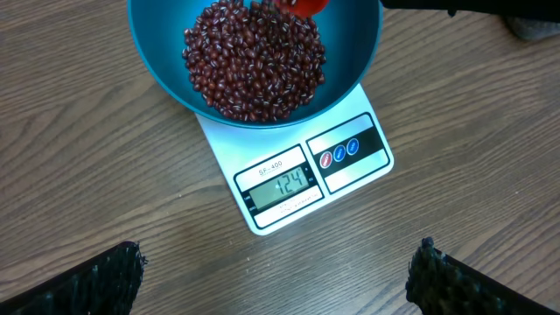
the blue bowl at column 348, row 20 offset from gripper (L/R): Right 5.5 centimetres
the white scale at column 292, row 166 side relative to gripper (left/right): Right
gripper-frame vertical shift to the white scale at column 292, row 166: Down 4.9 centimetres
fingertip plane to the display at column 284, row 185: 15.2 centimetres
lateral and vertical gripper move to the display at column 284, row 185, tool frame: Right 0.4 centimetres; down 6.4 centimetres
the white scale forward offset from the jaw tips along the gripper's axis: 16.0 centimetres
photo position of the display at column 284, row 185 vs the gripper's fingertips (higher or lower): Higher
